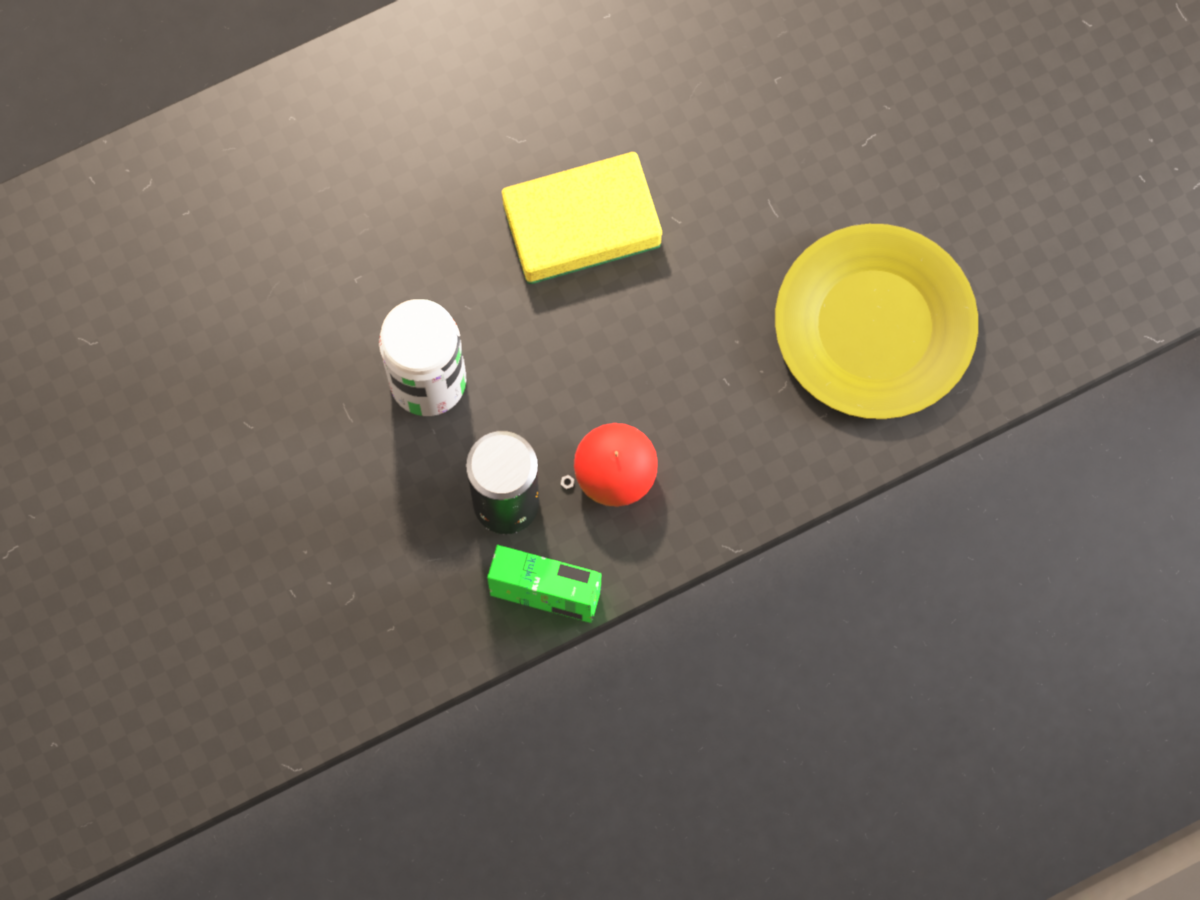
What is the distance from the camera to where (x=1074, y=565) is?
306.3 centimetres

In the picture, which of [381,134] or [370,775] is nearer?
[381,134]

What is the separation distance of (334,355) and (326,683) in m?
0.269

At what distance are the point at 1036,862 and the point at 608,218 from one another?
1177 millimetres

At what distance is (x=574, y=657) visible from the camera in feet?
9.948

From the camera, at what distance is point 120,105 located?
3.190 metres

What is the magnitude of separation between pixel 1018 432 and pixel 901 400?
1.012m

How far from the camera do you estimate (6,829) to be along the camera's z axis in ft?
6.712

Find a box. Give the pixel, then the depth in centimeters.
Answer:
[544,584], 202.0 centimeters

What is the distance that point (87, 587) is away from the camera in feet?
6.864

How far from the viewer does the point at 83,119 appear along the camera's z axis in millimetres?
3185

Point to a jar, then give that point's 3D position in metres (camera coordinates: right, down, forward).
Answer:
(423, 357), at (-0.134, -0.070, 2.002)

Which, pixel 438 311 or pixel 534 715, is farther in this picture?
pixel 534 715

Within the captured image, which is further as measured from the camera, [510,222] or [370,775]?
[370,775]

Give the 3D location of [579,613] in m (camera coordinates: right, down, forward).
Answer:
(-0.016, 0.128, 2.061)

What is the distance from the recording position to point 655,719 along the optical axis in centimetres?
301.5

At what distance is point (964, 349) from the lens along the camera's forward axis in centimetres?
212.9

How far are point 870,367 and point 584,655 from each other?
38.41 inches

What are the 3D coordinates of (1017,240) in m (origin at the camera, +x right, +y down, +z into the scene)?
(0.344, -0.173, 2.168)
